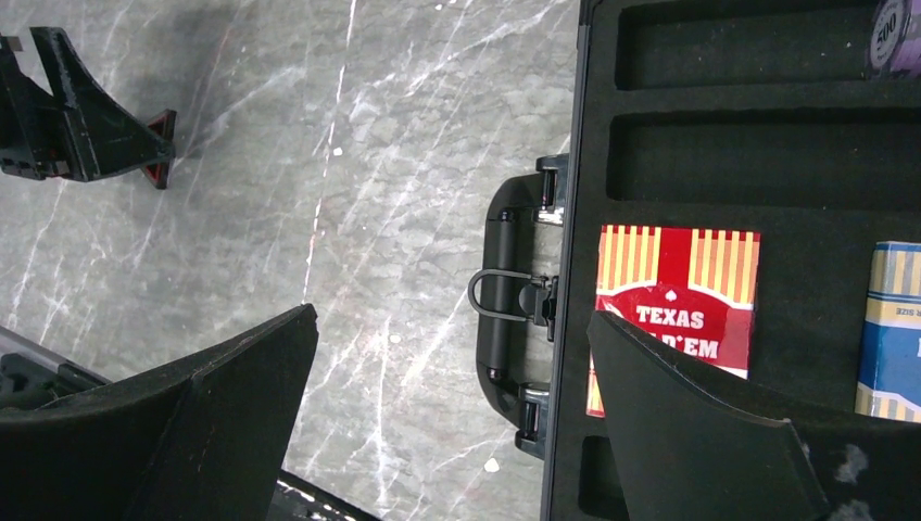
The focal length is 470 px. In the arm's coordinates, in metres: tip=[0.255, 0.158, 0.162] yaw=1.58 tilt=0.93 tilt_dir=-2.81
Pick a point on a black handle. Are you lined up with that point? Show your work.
Black handle: pixel (503, 316)
Going straight down, the gripper lands at: (535, 294)
Error right in the image ≈ -0.026 m
Error up in the image ≈ -0.016 m
Image right, in the arm's axes = (cos(yaw), sin(yaw)) = (cos(1.58), sin(1.58)) = (-0.009, 1.000)
Image up, in the arm's axes = (-sin(yaw), cos(yaw)) = (-1.000, -0.009)
Move = error right × image right + error up × image up = -0.026 × (-0.009, 1.000) + (-0.016) × (-1.000, -0.009) = (0.016, -0.026) m
Target = tip + move = (0.255, 0.158) + (0.016, -0.026) = (0.271, 0.132) m
Length of the move = √(0.016² + (-0.026)²) = 0.031 m
Lined up (within 0.02 m)? 0.031 ≥ 0.02, so no
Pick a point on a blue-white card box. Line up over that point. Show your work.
Blue-white card box: pixel (893, 326)
Going straight down, the gripper lands at: (535, 294)
Error right in the image ≈ 0.143 m
Error up in the image ≈ -0.008 m
Image right, in the arm's axes = (cos(yaw), sin(yaw)) = (cos(1.58), sin(1.58)) = (-0.009, 1.000)
Image up, in the arm's axes = (-sin(yaw), cos(yaw)) = (-1.000, -0.009)
Move = error right × image right + error up × image up = 0.143 × (-0.009, 1.000) + (-0.008) × (-1.000, -0.009) = (0.007, 0.143) m
Target = tip + move = (0.255, 0.158) + (0.007, 0.143) = (0.262, 0.301) m
Length of the move = √(0.007² + 0.143²) = 0.143 m
Lined up already (within 0.02 m)? 0.143 ≥ 0.02, so no
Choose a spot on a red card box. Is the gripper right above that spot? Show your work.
Red card box: pixel (673, 294)
Going straight down, the gripper lands at: (535, 294)
Error right in the image ≈ 0.065 m
Error up in the image ≈ 0.001 m
Image right, in the arm's axes = (cos(yaw), sin(yaw)) = (cos(1.58), sin(1.58)) = (-0.009, 1.000)
Image up, in the arm's axes = (-sin(yaw), cos(yaw)) = (-1.000, -0.009)
Move = error right × image right + error up × image up = 0.065 × (-0.009, 1.000) + 0.001 × (-1.000, -0.009) = (-0.002, 0.065) m
Target = tip + move = (0.255, 0.158) + (-0.002, 0.065) = (0.253, 0.223) m
Length of the move = √((-0.002)² + 0.065²) = 0.065 m
Lined up (within 0.02 m)? 0.065 ≥ 0.02, so no
